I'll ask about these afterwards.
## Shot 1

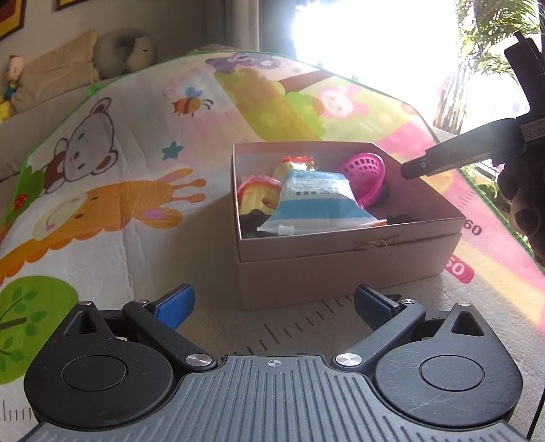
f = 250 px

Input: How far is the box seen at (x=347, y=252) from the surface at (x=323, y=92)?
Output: 43 centimetres.
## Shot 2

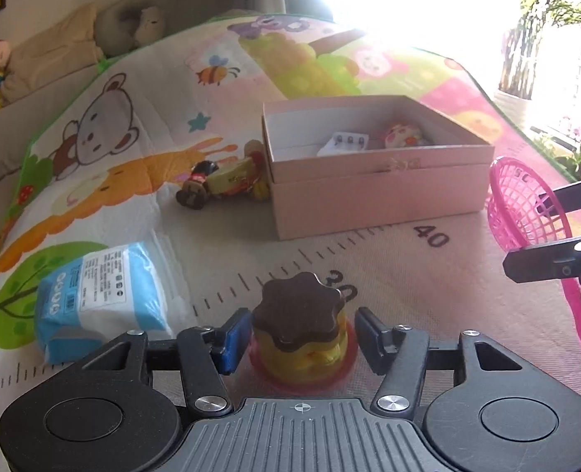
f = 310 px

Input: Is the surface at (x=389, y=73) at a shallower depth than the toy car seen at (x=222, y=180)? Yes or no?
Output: No.
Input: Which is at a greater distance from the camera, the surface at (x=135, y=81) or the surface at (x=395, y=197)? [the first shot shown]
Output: The surface at (x=135, y=81).
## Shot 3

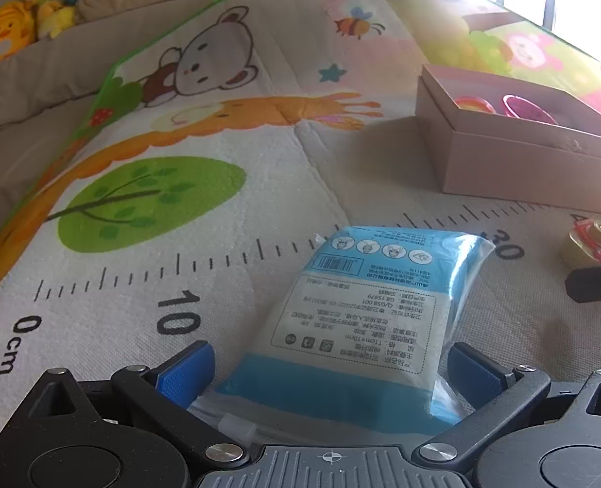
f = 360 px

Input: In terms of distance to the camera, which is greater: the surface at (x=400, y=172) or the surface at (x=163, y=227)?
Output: The surface at (x=400, y=172).
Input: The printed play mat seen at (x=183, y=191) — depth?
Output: 28 centimetres.
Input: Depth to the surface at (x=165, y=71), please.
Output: 65 centimetres.
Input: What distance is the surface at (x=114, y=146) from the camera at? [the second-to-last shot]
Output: 54 centimetres.
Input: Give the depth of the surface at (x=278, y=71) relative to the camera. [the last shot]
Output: 58 centimetres.
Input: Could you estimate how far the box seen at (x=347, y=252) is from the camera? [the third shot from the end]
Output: 17 centimetres.
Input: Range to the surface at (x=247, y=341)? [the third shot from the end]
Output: 17 centimetres.
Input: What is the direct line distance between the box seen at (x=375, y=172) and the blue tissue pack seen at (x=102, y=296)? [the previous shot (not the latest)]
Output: 21 centimetres.
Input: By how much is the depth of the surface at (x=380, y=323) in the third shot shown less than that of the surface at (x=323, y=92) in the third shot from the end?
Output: 36 centimetres.
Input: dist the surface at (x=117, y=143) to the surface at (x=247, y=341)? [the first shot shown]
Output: 51 centimetres.
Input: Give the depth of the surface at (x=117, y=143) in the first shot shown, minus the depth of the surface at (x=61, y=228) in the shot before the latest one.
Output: 17 centimetres.
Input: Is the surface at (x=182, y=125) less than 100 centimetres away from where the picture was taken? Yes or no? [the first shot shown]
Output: Yes.
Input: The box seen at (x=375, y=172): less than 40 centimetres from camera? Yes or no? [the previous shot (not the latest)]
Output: Yes.
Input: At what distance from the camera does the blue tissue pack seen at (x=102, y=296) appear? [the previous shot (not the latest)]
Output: 16 centimetres.
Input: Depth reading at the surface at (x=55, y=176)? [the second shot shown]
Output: 54 centimetres.
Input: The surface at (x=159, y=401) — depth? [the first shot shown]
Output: 4 centimetres.
